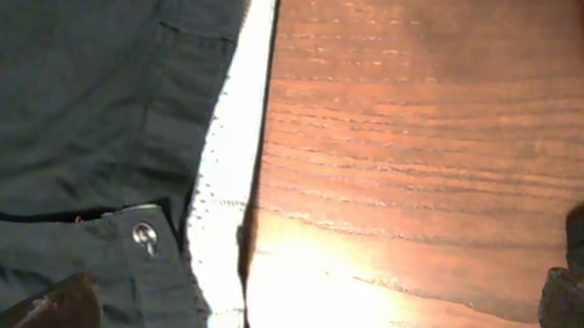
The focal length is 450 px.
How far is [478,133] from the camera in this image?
0.744 feet

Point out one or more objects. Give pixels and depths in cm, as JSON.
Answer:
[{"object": "pale lining strip", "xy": [231, 132], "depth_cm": 26.3}]

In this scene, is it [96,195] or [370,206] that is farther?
[96,195]

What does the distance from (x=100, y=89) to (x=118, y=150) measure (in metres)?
0.04

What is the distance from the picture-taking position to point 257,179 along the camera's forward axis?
0.860ft

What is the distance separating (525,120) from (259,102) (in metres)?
0.14

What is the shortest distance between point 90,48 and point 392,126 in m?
0.20

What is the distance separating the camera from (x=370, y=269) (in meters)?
0.25

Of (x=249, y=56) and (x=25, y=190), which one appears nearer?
(x=249, y=56)

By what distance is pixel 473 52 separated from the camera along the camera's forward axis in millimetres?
225

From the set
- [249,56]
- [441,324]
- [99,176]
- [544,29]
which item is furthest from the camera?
[99,176]

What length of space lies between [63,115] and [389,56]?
0.694 ft

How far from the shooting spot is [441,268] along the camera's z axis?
0.775 feet

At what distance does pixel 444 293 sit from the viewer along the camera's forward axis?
9.32 inches

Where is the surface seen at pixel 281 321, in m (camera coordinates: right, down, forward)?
(-0.006, 0.091, 0.263)

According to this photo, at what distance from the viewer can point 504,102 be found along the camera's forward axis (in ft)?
0.73

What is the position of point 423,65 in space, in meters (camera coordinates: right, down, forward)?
(0.071, -0.053, 0.233)

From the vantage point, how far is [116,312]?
293mm
